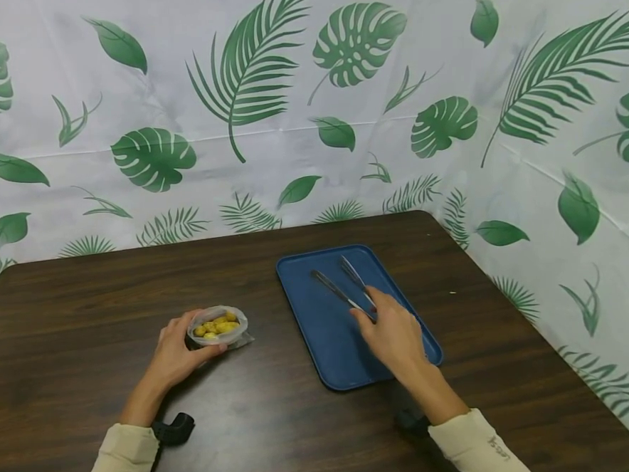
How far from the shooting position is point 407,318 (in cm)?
53.5

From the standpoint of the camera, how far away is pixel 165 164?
0.607 meters

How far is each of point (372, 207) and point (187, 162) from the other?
0.473 m

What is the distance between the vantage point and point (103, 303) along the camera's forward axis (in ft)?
1.945

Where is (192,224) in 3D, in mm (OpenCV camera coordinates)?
(-274, -28, 731)

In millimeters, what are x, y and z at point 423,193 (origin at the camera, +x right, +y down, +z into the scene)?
(269, -120, 926)

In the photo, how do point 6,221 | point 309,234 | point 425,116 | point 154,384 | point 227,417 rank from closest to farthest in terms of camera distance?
point 154,384
point 227,417
point 6,221
point 425,116
point 309,234

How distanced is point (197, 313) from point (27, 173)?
0.406 meters

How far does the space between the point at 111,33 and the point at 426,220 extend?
795mm

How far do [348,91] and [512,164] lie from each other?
33.0 centimetres

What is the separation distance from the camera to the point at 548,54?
57.9cm

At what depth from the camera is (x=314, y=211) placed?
0.829 m

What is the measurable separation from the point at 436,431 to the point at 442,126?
0.635 m

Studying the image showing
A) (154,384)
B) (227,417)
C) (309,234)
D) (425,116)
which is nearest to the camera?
(154,384)

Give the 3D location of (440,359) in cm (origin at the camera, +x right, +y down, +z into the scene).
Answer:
(20.8, 23.2, 62.0)

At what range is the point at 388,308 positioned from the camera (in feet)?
1.756

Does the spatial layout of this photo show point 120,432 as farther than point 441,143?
No

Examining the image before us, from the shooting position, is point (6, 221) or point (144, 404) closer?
point (144, 404)

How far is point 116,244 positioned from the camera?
693 millimetres

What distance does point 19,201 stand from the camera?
55.3 centimetres

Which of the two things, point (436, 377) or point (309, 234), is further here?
point (309, 234)

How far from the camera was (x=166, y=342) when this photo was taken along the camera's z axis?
51.2 cm

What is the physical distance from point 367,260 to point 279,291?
0.206 m
